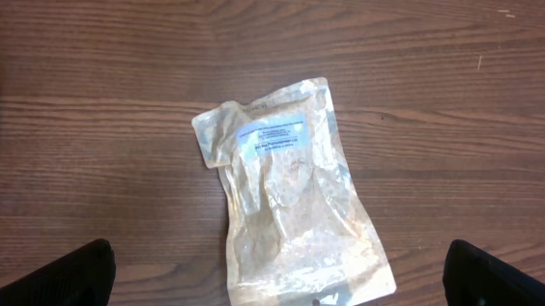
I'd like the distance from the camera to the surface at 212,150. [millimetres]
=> 312
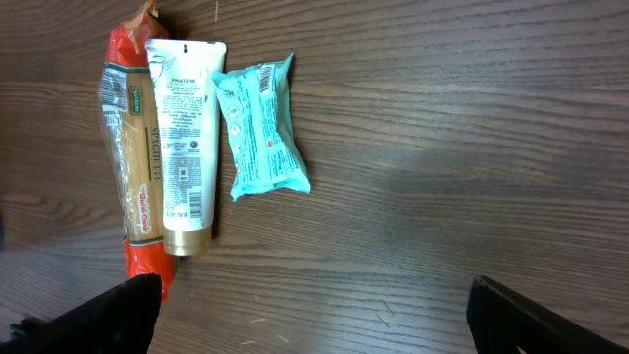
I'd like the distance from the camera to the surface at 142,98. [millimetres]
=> 318
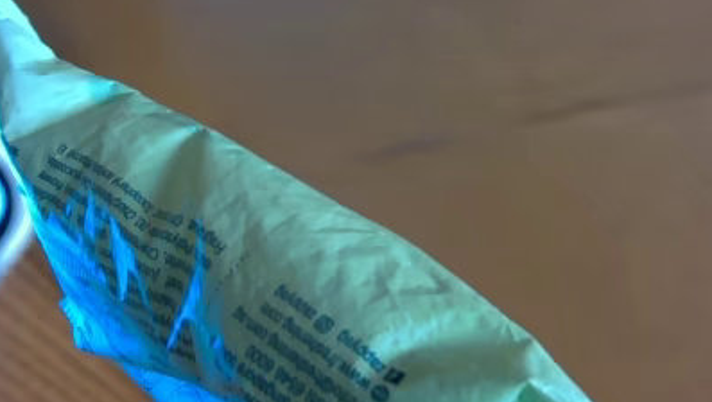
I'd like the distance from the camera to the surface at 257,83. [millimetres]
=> 215
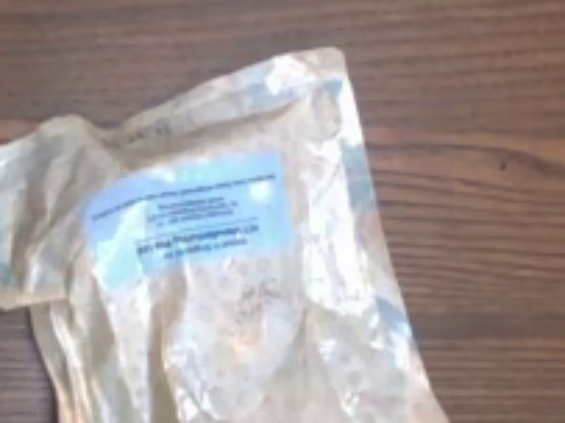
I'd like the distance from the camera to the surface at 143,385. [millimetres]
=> 295
